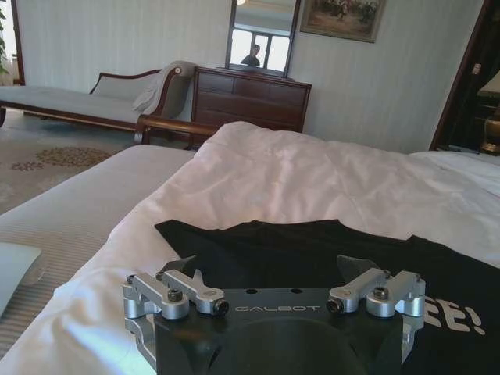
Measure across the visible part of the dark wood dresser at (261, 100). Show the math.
Real size ~ 114.4 cm
Edges: (194, 96), (307, 103)
Size in pixels = sqrt((307 - 194)**2 + (103 - 96)**2) = 113 px
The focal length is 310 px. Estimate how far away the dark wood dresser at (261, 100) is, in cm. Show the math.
Distance from the camera = focal length * real size / size in pixels = 310 * 114.4 / 113 = 313.8 cm
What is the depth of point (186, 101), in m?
3.40
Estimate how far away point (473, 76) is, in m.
3.17
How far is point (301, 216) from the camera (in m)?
0.68
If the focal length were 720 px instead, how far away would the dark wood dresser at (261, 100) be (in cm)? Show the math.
Distance from the camera = focal length * real size / size in pixels = 720 * 114.4 / 113 = 728.9 cm
